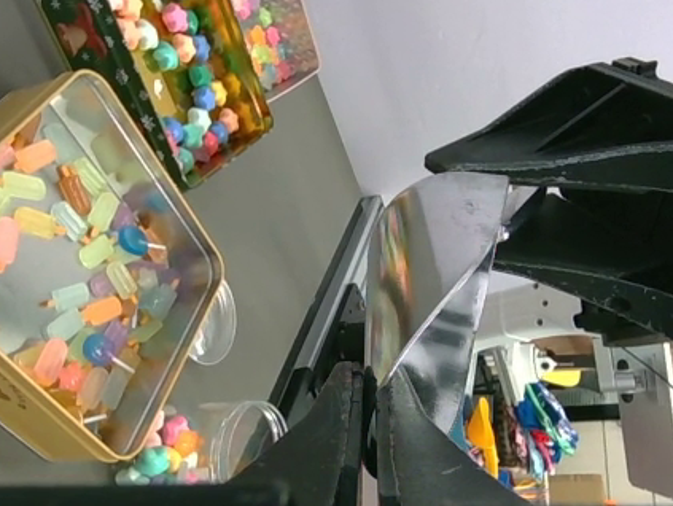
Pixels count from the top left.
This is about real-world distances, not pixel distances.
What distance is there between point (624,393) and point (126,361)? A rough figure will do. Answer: roughly 110 centimeters
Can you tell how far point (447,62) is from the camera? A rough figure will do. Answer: roughly 85 centimeters
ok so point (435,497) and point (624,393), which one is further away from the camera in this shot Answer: point (624,393)
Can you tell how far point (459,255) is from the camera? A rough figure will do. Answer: roughly 14 centimeters
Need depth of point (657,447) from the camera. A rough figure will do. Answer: roughly 113 centimeters
